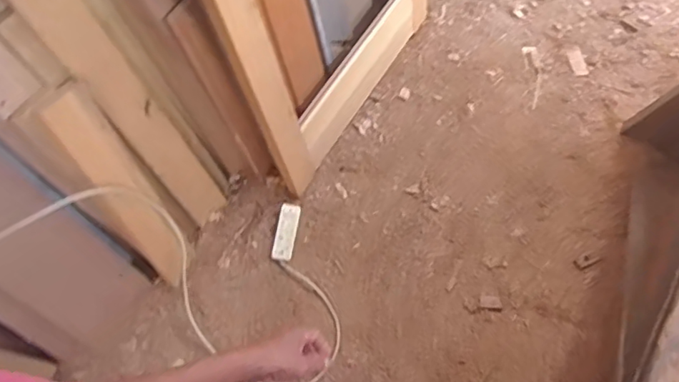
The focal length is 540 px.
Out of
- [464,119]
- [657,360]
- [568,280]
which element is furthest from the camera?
[464,119]

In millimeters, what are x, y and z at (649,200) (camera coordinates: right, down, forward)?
(837, 26, 1466)

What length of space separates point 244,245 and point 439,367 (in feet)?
2.021

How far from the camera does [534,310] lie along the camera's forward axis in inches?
58.91

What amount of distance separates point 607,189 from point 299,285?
3.068 ft

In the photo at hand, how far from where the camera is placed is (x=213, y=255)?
59.28 inches

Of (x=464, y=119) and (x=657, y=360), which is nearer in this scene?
(x=657, y=360)

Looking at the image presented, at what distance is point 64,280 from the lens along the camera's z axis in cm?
134.3

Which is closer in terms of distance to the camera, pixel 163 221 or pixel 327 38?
pixel 163 221

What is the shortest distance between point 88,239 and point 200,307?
33.8 centimetres

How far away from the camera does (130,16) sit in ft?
3.843

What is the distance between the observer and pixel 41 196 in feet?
3.867

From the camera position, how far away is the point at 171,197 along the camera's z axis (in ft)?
4.775

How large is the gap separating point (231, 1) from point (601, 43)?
1357 mm

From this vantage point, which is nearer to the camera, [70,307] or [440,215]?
[70,307]

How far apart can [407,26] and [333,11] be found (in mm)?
298

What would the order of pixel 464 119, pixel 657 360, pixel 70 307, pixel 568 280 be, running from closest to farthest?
pixel 657 360 < pixel 70 307 < pixel 568 280 < pixel 464 119

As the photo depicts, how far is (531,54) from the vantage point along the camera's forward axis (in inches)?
72.46

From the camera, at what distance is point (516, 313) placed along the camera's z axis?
1494 mm

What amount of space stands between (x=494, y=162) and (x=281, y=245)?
28.09 inches

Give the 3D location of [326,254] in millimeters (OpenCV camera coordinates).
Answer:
(-37, 179, 1539)

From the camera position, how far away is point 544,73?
180.4 centimetres

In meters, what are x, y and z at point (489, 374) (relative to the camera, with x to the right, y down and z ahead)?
(0.398, 0.485, 1.435)
